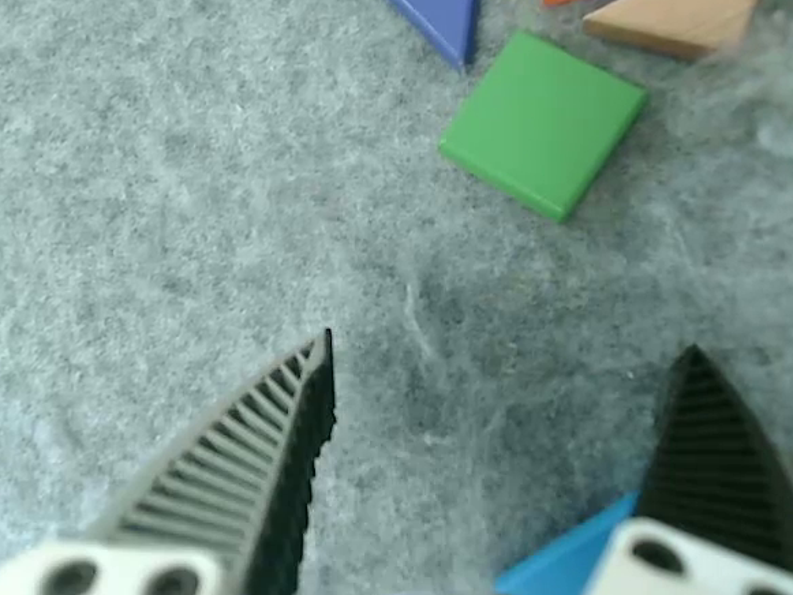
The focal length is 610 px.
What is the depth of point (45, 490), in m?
0.168
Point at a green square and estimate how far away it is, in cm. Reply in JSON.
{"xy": [538, 127], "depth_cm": 14.3}
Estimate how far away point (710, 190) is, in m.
0.141
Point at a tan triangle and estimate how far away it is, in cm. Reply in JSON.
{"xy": [694, 12], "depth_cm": 14.0}
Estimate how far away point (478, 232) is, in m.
0.152
